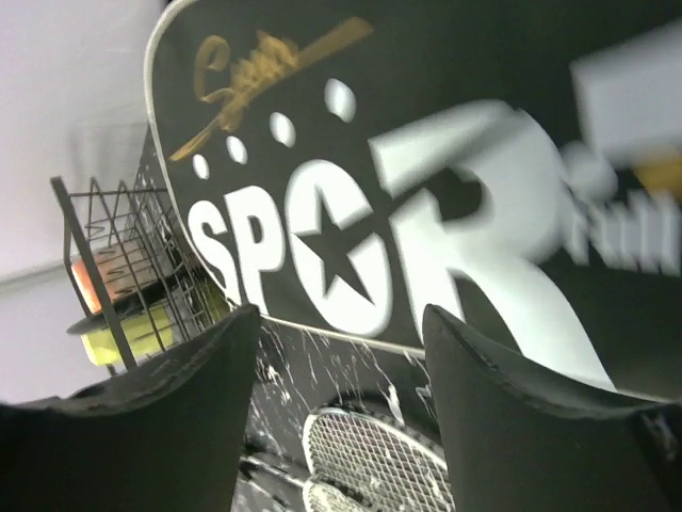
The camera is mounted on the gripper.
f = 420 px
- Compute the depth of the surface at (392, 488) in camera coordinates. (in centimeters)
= 30.0
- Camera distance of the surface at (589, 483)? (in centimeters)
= 5.4
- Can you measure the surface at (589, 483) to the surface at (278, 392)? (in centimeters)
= 39.3
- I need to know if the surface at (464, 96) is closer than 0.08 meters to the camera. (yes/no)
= no
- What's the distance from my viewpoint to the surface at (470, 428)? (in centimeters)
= 9.3
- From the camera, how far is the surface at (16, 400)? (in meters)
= 0.753
